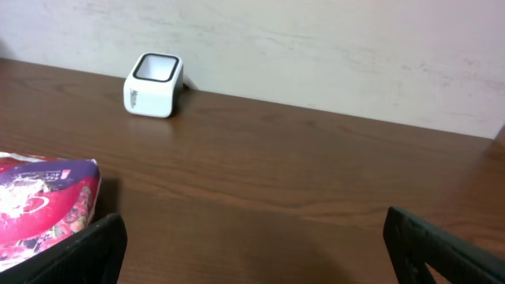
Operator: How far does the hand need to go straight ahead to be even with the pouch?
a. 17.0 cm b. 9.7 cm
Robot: b.
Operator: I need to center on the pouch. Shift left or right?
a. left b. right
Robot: a.
